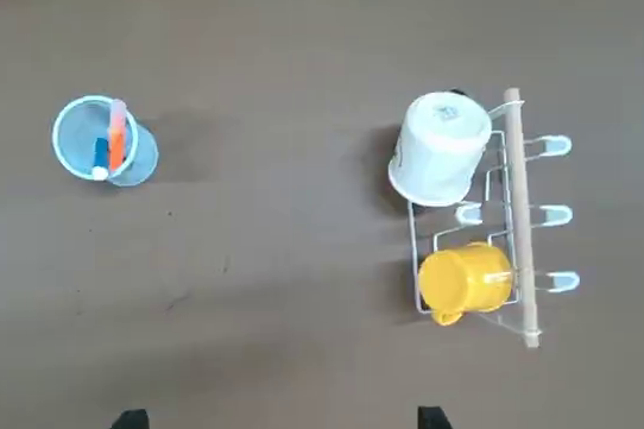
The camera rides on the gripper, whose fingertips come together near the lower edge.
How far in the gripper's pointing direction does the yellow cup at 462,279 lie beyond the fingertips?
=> 11 in from the fingertips.
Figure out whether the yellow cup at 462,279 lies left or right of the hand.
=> Right, as far as I can tell.
